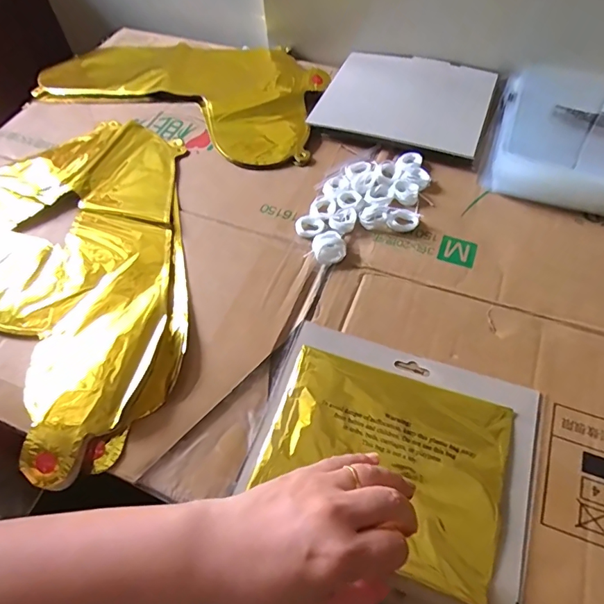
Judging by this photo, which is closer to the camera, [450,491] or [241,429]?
[450,491]

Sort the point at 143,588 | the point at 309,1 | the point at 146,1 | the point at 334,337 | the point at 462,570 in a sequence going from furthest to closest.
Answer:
the point at 146,1
the point at 309,1
the point at 334,337
the point at 462,570
the point at 143,588

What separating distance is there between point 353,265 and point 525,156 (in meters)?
0.228

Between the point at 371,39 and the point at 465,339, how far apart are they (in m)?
0.559

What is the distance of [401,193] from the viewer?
47.7 cm

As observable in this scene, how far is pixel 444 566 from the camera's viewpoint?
0.289m

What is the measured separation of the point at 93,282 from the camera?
1.420ft

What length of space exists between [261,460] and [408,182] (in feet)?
1.056

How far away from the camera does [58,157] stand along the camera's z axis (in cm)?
53.7

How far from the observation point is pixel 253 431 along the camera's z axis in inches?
13.85

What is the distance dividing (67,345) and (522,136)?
50.5cm

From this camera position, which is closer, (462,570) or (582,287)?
(462,570)

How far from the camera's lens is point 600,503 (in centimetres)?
31.1

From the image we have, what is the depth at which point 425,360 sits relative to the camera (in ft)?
1.233

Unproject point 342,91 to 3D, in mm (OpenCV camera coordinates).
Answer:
(52, -269, 581)

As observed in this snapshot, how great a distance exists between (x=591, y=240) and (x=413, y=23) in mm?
497

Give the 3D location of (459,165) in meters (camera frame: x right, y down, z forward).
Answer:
(0.175, -0.152, 0.507)

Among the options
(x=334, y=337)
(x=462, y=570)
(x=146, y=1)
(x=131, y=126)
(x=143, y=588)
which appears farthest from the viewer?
(x=146, y=1)

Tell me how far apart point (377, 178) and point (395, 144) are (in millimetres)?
77

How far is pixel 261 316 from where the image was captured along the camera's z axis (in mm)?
406

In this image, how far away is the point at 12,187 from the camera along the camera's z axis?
507mm

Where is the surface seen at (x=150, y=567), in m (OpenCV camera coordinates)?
(-0.079, 0.139, 0.237)

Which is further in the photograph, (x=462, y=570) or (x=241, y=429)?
(x=241, y=429)
